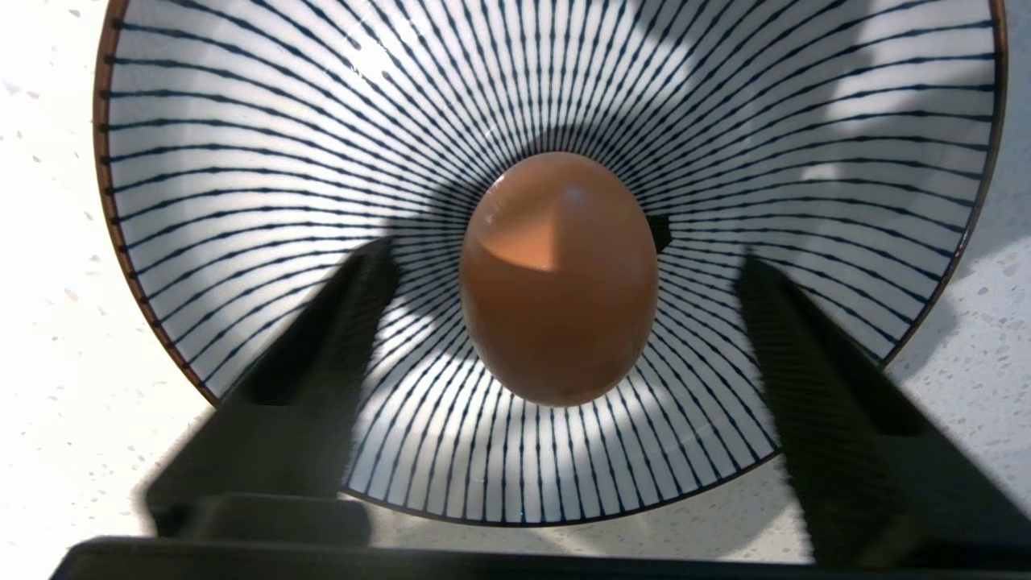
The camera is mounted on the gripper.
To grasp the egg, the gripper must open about 4 cm.
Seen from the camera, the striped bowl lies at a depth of 11 cm.
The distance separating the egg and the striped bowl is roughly 7 cm.
